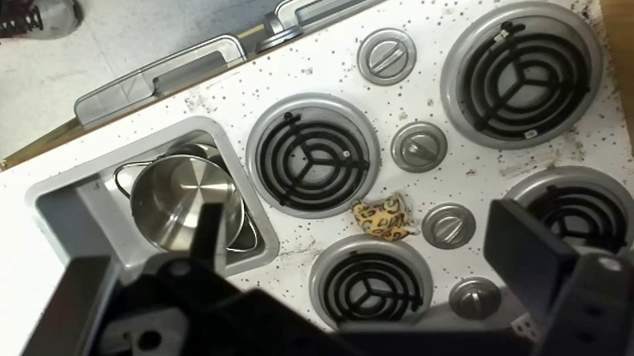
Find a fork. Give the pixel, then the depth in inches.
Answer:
I can't answer that: there isn't a fork in the photo.
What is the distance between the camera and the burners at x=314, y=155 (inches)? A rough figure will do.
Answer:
19in
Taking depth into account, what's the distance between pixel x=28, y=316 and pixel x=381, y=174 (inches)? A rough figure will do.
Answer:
19in
